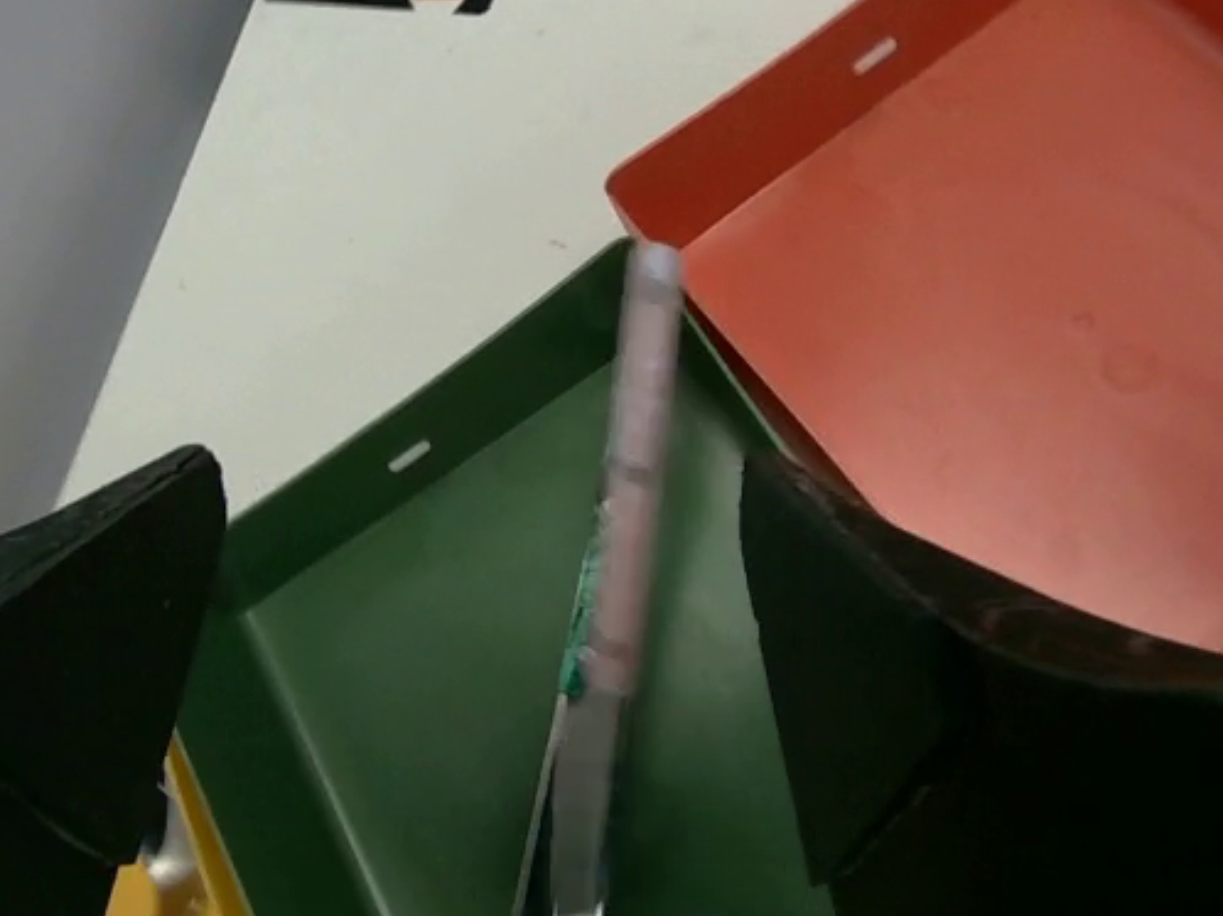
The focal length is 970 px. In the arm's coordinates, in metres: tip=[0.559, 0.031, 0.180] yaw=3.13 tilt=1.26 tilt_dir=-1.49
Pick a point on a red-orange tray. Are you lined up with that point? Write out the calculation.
Red-orange tray: pixel (998, 229)
Where the gripper would land, going straight down: (617, 580)
Error right in the picture ~ 0.117 m
Error up in the picture ~ 0.106 m
Picture right, in the arm's axes = (cos(yaw), sin(yaw)) = (cos(3.13), sin(3.13)) = (-1.000, 0.012)
Picture up, in the arm's axes = (-sin(yaw), cos(yaw)) = (-0.012, -1.000)
Move = error right * picture right + error up * picture up = 0.117 * (-1.000, 0.012) + 0.106 * (-0.012, -1.000) = (-0.118, -0.105) m
Target = tip + move = (0.559, 0.031) + (-0.118, -0.105) = (0.441, -0.074) m
Distance to move = sqrt((-0.118)**2 + (-0.105)**2) = 0.158 m
Lined up (within 0.02 m)? 0.158 >= 0.02, so no
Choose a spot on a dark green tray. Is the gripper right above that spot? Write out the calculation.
Dark green tray: pixel (374, 679)
Where the gripper would land, going straight down: (617, 580)
Error right in the picture ~ -0.089 m
Error up in the picture ~ -0.022 m
Picture right, in the arm's axes = (cos(yaw), sin(yaw)) = (cos(3.13), sin(3.13)) = (-1.000, 0.012)
Picture up, in the arm's axes = (-sin(yaw), cos(yaw)) = (-0.012, -1.000)
Move = error right * picture right + error up * picture up = -0.089 * (-1.000, 0.012) + (-0.022) * (-0.012, -1.000) = (0.089, 0.021) m
Target = tip + move = (0.559, 0.031) + (0.089, 0.021) = (0.648, 0.052) m
Distance to move = sqrt(0.089**2 + 0.021**2) = 0.091 m
Lined up (within 0.02 m)? 0.091 >= 0.02, so no
